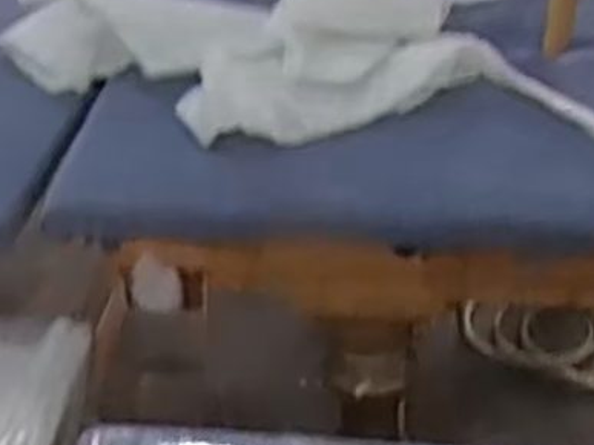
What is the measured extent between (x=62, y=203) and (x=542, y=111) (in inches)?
21.51

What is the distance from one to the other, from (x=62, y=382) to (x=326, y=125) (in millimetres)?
406

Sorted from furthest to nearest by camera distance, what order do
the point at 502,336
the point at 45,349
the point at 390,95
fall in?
the point at 502,336 → the point at 390,95 → the point at 45,349

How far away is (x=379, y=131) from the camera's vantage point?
4.496ft

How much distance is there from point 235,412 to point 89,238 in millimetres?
937

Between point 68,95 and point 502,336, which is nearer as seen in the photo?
point 68,95

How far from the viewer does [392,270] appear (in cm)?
128.3

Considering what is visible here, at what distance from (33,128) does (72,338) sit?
28.1 cm

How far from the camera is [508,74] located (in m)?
1.434

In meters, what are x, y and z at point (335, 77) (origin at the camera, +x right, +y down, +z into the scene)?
(0.046, -0.174, 1.442)

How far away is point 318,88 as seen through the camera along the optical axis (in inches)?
55.99

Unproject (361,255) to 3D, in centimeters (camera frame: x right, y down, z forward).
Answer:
(6.9, 3.5, 128.9)

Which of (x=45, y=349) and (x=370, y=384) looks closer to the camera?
(x=45, y=349)

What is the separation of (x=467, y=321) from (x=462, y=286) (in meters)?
0.980

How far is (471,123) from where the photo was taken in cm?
137.0

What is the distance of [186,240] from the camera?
4.238 ft

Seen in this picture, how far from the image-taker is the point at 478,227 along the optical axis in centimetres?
124.5

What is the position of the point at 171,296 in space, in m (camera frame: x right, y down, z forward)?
(-0.137, 0.081, 1.318)

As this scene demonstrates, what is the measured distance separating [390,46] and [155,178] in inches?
14.41

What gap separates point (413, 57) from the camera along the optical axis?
146.9 cm

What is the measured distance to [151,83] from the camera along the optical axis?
143.9 centimetres

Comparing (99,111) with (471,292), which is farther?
(99,111)

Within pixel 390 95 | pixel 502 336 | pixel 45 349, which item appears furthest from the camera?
pixel 502 336
